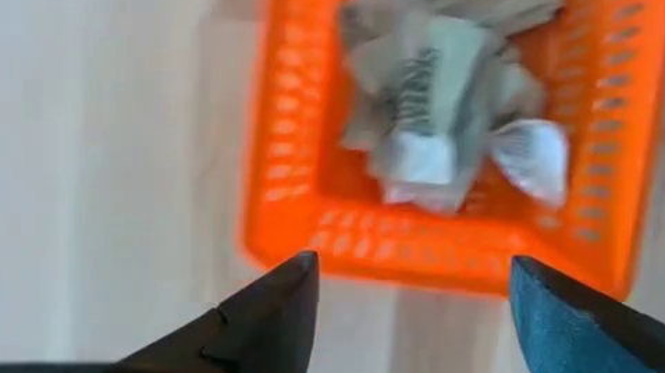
Prompt: With depth held fixed, what translation aligns the gripper with the orange bin at (597,54)?
Response: Right 62 mm / up 50 mm

Prompt: How far to go forward till I'm level with the orange bin at (597,54)?
Response: 61 mm

